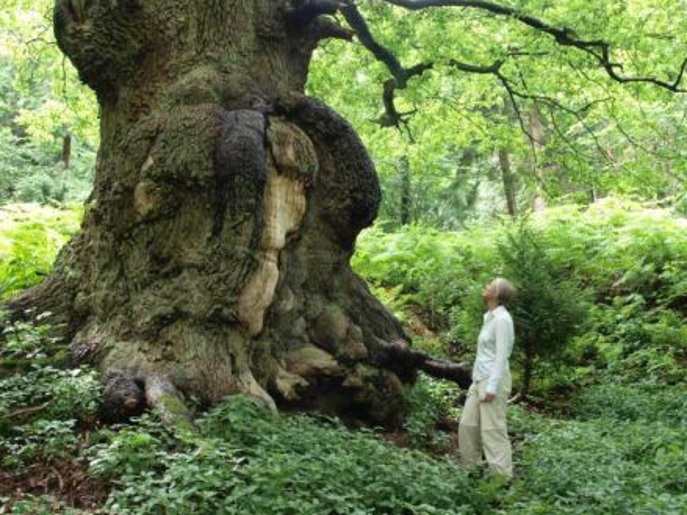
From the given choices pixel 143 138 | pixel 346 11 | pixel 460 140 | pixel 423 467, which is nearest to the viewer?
pixel 423 467

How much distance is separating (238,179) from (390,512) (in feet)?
9.75

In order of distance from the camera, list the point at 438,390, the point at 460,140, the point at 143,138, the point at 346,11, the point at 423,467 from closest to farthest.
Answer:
1. the point at 423,467
2. the point at 143,138
3. the point at 346,11
4. the point at 438,390
5. the point at 460,140

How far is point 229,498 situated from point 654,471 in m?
3.58

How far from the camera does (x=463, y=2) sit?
872 cm

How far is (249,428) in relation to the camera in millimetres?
5097

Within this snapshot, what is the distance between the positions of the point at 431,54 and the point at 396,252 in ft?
22.5

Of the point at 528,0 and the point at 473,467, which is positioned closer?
the point at 473,467

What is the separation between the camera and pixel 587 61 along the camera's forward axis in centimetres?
951

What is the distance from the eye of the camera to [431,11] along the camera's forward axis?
385 inches

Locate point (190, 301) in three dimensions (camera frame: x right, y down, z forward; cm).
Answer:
(-124, 36, 604)

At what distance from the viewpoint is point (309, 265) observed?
722cm

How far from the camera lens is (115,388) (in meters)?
5.46

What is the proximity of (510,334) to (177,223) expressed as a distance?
321 cm

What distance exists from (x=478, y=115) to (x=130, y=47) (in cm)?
617

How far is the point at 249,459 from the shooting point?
4.42 m

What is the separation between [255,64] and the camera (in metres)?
7.28

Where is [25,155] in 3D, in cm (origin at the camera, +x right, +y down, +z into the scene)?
(-1092, -351, 2573)

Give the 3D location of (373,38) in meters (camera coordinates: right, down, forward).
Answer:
(0.38, -2.76, 9.23)

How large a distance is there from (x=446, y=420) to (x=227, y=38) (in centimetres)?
479

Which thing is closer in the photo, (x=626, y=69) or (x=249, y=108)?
(x=249, y=108)

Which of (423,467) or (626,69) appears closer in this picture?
(423,467)

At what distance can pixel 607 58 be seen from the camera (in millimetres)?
9326
